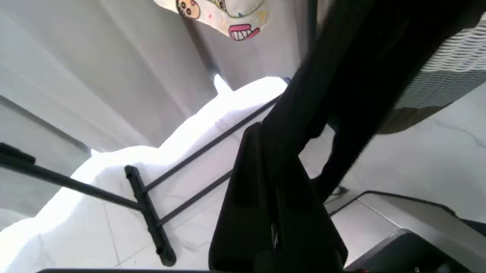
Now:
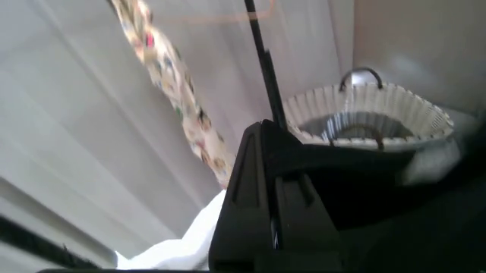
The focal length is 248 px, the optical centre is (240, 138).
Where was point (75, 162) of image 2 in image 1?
out of view
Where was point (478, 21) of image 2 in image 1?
out of view
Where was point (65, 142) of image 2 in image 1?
out of view
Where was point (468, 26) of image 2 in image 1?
out of view
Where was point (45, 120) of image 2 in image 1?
out of view
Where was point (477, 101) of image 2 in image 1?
out of view
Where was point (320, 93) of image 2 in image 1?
out of view
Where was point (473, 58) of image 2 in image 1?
out of view
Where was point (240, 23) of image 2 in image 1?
out of view
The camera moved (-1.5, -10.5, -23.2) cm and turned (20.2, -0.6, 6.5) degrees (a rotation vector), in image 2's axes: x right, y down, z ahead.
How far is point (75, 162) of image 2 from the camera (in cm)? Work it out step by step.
In image 1: out of view, so can't triangulate
Depth by eye ≈ 88.2 cm
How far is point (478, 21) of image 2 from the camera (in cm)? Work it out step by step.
In image 1: out of view, so can't triangulate
Depth by eye ≈ 102.0 cm
